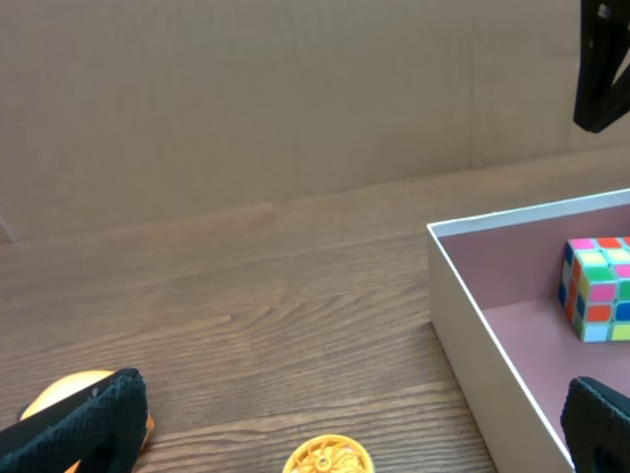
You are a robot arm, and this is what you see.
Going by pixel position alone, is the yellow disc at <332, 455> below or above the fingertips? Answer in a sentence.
In the photo, the yellow disc at <332, 455> is below the fingertips.
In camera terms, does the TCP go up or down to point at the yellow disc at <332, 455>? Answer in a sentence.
The gripper should go down.
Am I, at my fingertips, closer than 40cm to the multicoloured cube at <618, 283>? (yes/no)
Yes
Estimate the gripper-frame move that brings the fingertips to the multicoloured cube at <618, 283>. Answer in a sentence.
It's 17.5cm right, 8.0cm down and 17.4cm forward in the gripper's frame.
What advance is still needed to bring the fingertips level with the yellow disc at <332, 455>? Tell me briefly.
9.1cm in the pointing direction.
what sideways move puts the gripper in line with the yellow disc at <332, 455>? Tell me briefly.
Maybe 1.4cm left.
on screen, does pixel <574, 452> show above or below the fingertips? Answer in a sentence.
Pixel <574, 452> appears below the fingertips in the 2D image.
